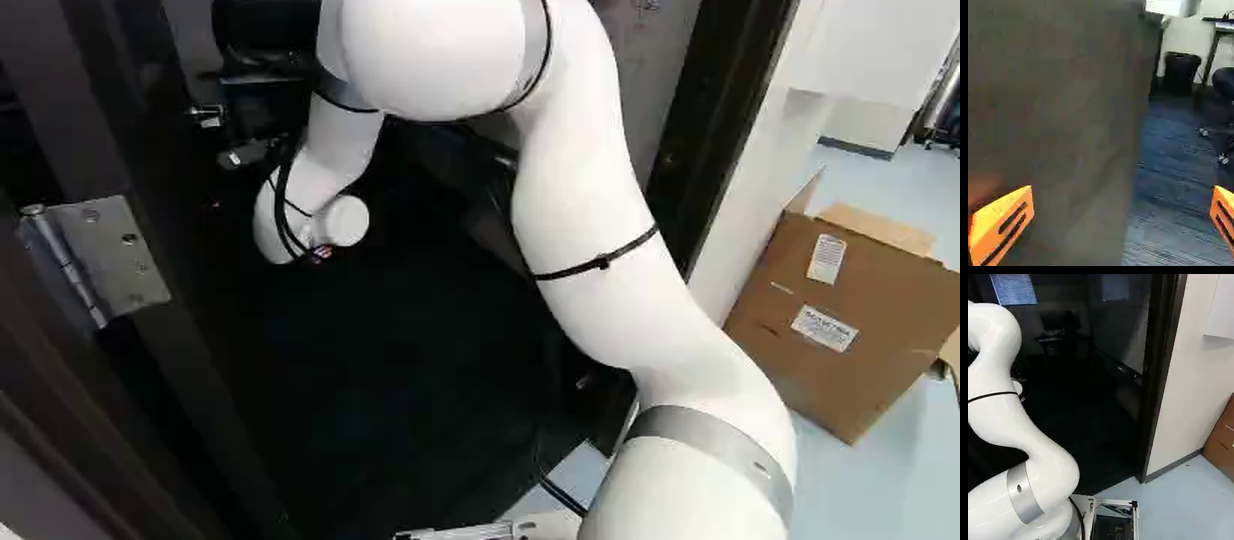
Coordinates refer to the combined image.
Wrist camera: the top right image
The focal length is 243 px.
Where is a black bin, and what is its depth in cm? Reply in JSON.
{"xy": [1179, 72], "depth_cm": 259.5}
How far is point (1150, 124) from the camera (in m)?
2.094
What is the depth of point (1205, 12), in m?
2.447
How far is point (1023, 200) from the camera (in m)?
0.170
